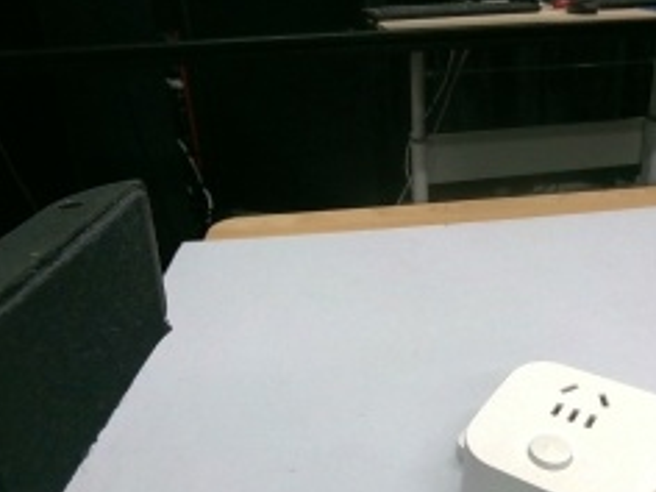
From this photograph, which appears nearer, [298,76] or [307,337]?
[307,337]

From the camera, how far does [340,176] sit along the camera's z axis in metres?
2.260

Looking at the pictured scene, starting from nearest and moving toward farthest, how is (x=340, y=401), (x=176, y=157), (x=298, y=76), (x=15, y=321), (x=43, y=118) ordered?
1. (x=15, y=321)
2. (x=340, y=401)
3. (x=43, y=118)
4. (x=176, y=157)
5. (x=298, y=76)

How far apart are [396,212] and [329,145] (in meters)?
1.691

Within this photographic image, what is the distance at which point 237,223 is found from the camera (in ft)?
1.912

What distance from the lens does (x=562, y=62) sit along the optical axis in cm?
216.5

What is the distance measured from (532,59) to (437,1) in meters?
0.571

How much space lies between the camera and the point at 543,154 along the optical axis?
1.961 meters

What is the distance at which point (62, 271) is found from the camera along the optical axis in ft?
0.249

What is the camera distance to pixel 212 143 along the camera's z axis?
2.241 meters

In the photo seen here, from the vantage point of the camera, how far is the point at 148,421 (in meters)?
0.296

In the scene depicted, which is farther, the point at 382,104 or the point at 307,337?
the point at 382,104

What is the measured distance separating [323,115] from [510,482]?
205.9cm

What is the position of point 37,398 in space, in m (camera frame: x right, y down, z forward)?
(-0.031, 0.017, 0.072)

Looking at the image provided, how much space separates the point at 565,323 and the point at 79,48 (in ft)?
3.382

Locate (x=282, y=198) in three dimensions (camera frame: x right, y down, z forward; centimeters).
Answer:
(-16.3, -17.9, 230.8)

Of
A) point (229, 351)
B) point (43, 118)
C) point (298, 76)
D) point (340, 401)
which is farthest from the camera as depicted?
point (298, 76)

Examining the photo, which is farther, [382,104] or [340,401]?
[382,104]

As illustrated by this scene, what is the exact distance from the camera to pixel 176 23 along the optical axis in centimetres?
209.2

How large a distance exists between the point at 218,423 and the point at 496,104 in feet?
7.132

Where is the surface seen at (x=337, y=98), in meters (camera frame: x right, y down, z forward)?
(0.040, -0.525, 2.153)

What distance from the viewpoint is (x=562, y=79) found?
218.8 cm

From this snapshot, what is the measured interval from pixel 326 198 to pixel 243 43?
1241 millimetres
